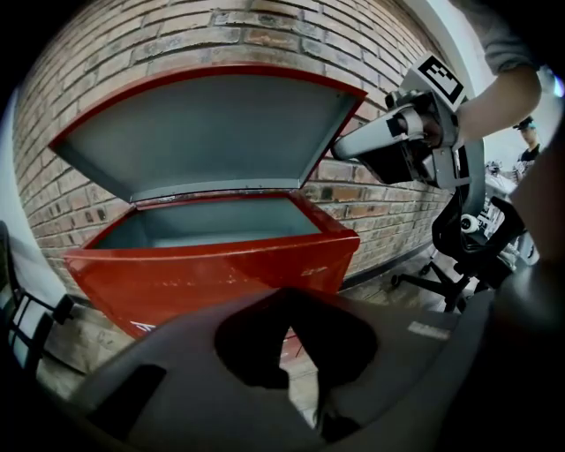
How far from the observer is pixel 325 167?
306 millimetres

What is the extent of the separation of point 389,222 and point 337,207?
1.123 ft

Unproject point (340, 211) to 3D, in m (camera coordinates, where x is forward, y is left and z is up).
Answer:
(0.388, -0.172, 0.041)

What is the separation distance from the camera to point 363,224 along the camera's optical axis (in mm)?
449

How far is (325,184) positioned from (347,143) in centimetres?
21.3

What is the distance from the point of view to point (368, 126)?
0.102 metres

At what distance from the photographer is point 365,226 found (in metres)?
0.460

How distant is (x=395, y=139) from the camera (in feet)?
0.308

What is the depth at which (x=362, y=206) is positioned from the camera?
1.325 feet

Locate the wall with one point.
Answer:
(177,34)

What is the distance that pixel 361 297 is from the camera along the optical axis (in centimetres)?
58.8

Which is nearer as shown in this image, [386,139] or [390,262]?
[386,139]

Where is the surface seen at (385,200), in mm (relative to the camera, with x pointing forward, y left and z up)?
(428, -382, 90)

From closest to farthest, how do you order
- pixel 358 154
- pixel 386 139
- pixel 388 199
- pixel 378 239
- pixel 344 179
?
pixel 386 139, pixel 358 154, pixel 344 179, pixel 388 199, pixel 378 239

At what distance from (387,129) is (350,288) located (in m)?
0.750

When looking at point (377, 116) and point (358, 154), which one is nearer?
point (358, 154)

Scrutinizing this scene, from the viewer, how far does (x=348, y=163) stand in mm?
317

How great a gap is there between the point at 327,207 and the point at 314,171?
115 mm

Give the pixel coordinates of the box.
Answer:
(212, 269)
